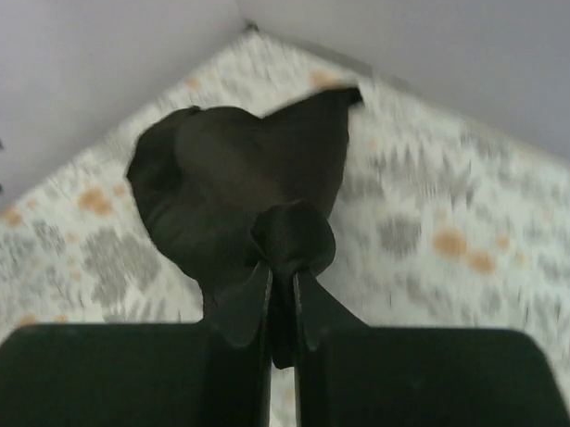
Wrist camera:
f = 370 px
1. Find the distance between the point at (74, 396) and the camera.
30 mm
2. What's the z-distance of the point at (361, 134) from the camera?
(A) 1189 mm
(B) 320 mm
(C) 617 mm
(C)
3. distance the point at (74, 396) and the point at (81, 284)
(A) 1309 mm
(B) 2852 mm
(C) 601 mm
(C)
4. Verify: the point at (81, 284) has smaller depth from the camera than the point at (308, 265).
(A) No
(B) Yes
(A)
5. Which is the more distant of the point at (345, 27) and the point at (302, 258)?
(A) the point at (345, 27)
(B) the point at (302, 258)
(A)
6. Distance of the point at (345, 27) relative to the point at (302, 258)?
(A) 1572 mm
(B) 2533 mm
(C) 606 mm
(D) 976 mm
(C)
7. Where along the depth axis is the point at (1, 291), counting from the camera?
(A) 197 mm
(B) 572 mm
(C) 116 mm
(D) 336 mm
(B)
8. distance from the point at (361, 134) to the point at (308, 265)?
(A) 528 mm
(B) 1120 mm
(A)
